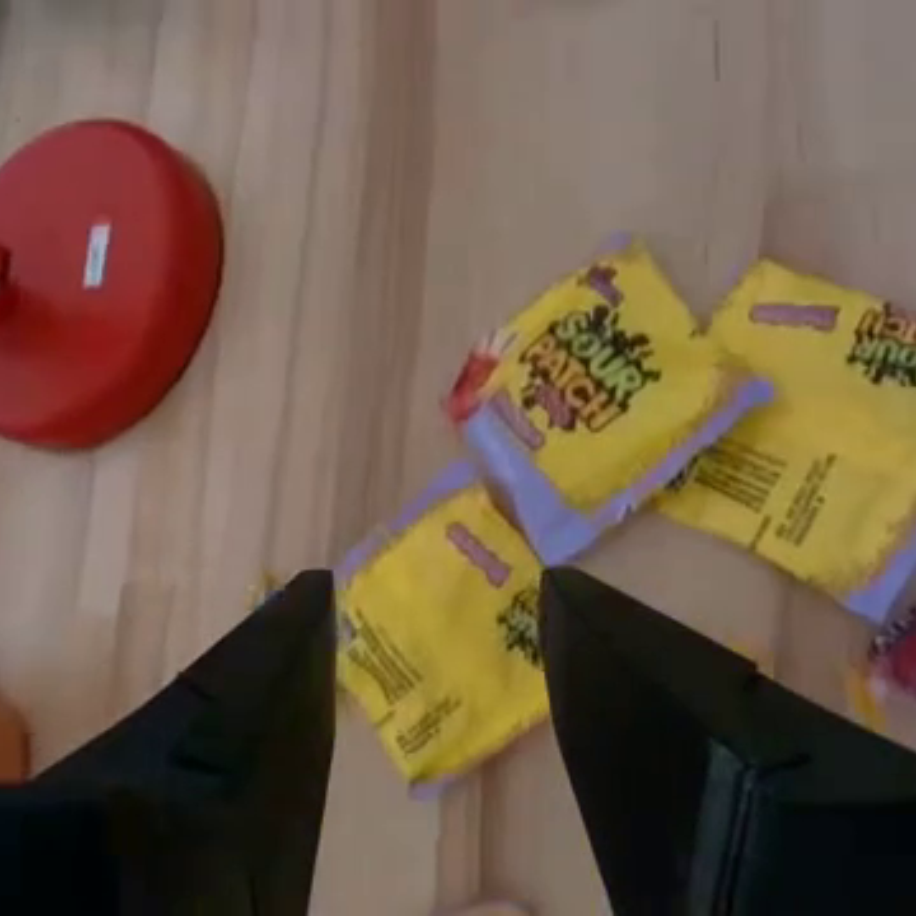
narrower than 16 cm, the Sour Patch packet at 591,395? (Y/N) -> Y
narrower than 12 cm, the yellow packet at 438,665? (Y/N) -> Y
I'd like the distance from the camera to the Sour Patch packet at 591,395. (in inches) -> 9.5 in from the camera.
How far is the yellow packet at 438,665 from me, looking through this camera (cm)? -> About 25.0 cm.
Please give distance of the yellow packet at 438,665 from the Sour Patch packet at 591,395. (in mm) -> The distance is about 93 mm.
